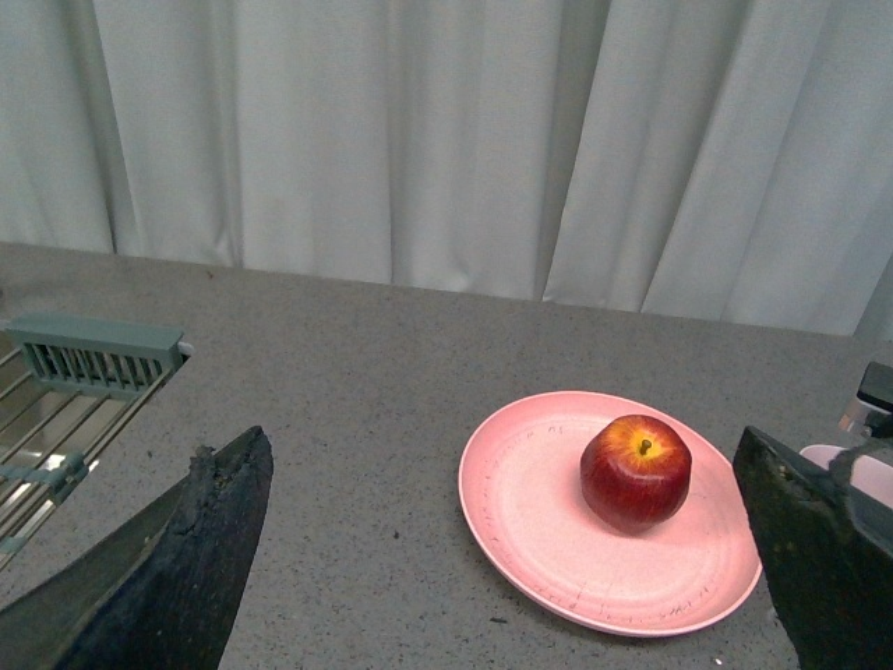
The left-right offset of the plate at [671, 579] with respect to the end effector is 15.0 cm to the right.
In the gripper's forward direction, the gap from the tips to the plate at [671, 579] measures 17.6 cm.
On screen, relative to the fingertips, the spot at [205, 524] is lower.
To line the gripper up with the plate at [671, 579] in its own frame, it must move 27.3 cm down.
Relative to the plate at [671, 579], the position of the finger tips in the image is higher.
